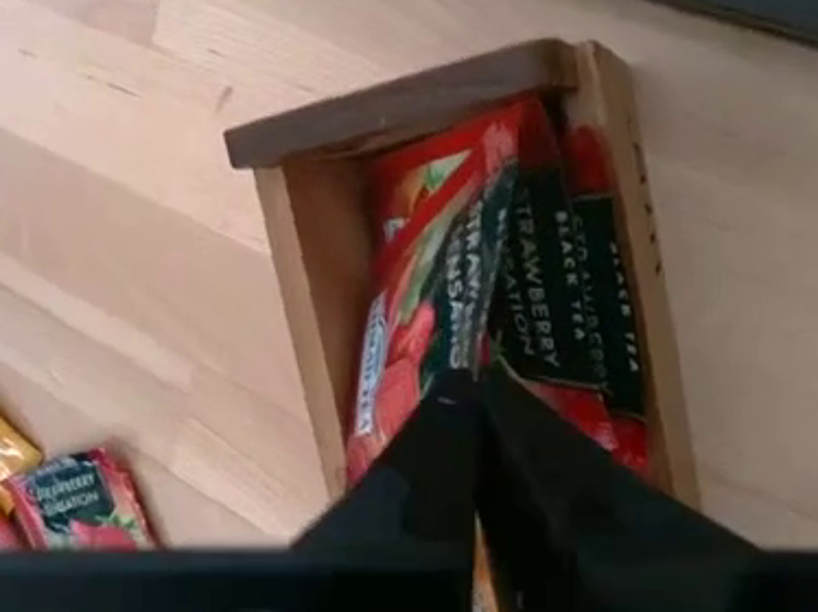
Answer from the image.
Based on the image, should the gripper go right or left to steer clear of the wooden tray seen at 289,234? Right
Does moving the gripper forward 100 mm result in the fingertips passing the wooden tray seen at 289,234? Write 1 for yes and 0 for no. 1
